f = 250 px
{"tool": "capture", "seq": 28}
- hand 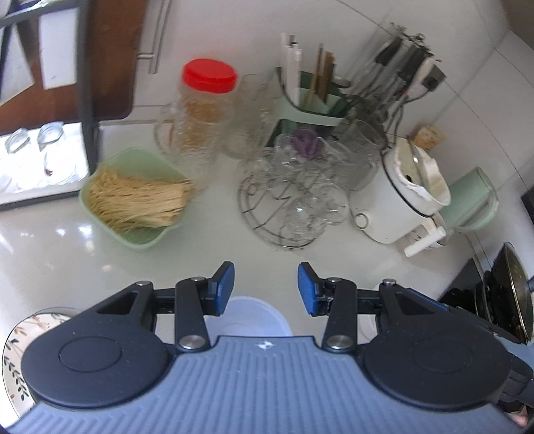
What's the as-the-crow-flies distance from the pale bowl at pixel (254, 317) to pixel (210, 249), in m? 0.122 m.
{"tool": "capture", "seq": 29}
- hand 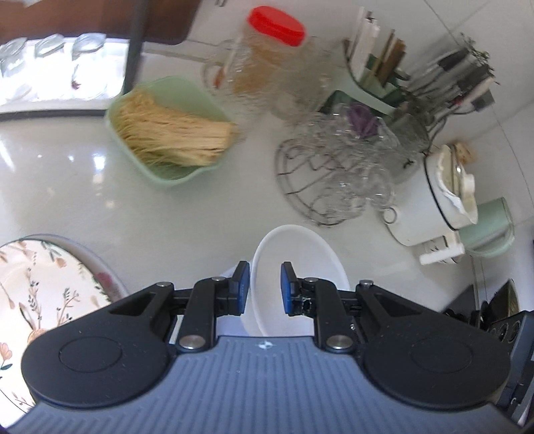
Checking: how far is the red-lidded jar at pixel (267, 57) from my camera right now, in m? 0.300 m.
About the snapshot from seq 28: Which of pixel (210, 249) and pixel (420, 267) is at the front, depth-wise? Pixel (210, 249).
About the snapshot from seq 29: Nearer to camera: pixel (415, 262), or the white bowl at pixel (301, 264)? The white bowl at pixel (301, 264).
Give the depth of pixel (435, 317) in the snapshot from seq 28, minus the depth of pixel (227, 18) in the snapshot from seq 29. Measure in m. -0.248 m.
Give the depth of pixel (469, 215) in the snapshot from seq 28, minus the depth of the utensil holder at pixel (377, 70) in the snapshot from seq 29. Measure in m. 0.200 m.
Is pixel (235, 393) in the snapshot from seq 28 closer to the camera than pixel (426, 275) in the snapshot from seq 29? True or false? True.
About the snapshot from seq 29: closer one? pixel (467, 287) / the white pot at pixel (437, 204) The white pot at pixel (437, 204).
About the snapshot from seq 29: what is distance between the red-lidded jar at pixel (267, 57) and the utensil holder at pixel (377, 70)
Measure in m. 0.234 m.
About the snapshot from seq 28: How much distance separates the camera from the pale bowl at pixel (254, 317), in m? 0.307 m.
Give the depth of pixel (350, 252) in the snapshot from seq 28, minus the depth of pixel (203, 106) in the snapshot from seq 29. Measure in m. 0.172 m.
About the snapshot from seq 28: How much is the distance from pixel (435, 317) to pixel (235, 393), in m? 0.064 m.
